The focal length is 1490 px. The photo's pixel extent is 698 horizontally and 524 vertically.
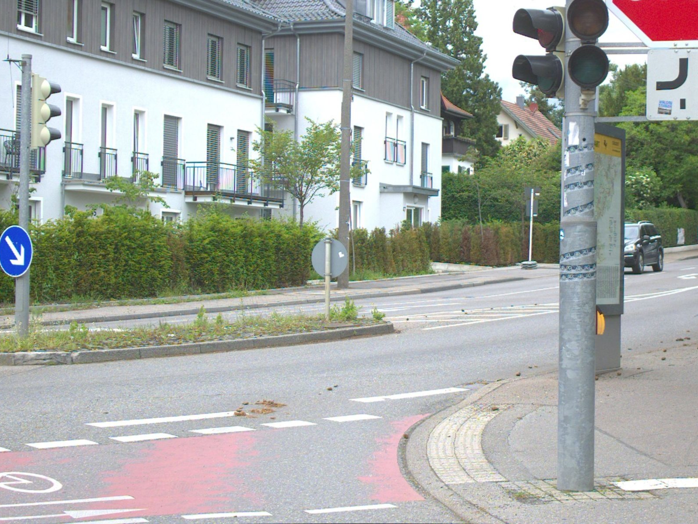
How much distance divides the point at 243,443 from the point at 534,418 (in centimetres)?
270

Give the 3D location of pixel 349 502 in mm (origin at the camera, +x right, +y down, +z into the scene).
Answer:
(3, 1406, 8820)

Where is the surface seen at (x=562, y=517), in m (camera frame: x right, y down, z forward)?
(1.18, 1.41, 8.29)

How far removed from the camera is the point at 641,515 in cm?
840

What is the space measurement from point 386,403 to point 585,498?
4.96 meters

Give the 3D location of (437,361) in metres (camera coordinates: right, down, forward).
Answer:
(1.06, 1.19, 17.99)

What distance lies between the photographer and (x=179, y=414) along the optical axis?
41.4 feet

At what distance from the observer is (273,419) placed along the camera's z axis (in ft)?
40.8

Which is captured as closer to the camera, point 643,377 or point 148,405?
point 148,405

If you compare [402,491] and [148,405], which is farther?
[148,405]

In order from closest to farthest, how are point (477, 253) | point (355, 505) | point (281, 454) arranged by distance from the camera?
1. point (355, 505)
2. point (281, 454)
3. point (477, 253)

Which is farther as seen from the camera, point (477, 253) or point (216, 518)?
point (477, 253)

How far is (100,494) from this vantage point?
28.9 ft

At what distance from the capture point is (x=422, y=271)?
49272mm

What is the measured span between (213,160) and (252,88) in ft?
13.0

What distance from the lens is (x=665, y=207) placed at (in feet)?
262

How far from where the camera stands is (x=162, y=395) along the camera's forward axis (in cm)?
1426

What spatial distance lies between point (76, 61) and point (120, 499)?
35.1m

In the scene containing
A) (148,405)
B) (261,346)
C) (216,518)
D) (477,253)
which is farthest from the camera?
(477,253)

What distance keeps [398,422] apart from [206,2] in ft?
125

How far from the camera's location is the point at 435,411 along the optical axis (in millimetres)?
13204

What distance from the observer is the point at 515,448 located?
1100 centimetres

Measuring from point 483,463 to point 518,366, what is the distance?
7064 mm
